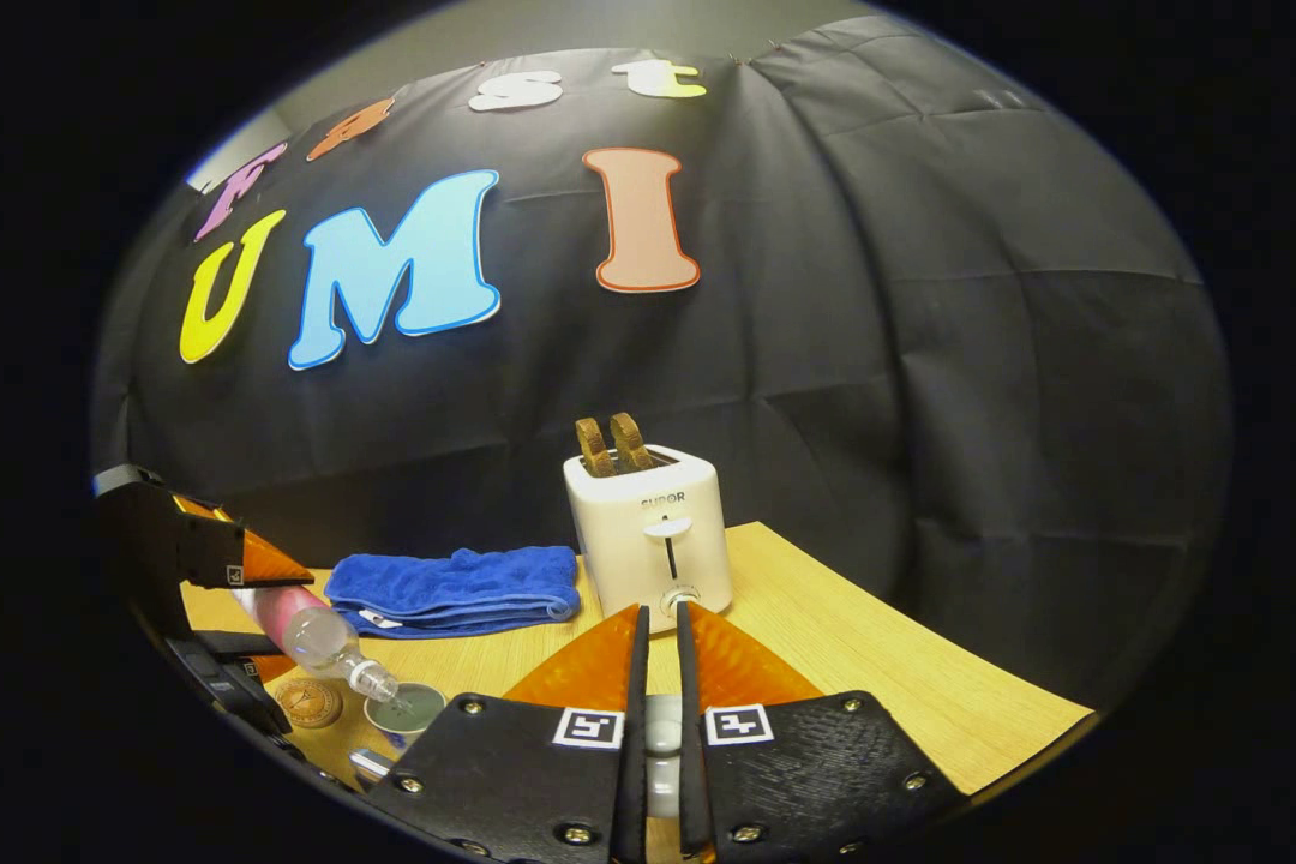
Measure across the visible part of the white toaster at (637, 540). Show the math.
Real span ≈ 11.0 cm
Opposite edges: (581, 550), (723, 526)
Span in pixels = √((723 − 581)² + (550 − 526)²) = 144 px
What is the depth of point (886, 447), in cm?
42.6
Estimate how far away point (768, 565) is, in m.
0.378
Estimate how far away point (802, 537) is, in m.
0.510
